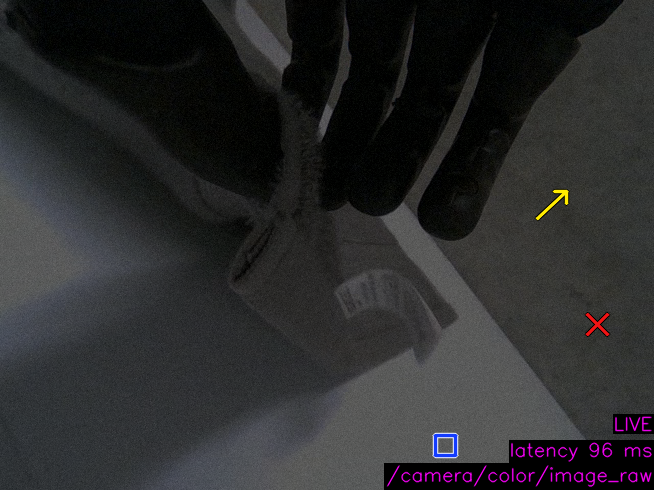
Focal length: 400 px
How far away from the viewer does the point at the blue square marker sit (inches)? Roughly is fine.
12 inches
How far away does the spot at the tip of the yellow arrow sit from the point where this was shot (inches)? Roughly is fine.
20 inches
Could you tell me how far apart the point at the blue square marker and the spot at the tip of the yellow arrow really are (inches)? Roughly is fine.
14 inches
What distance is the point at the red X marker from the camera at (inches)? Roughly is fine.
20 inches
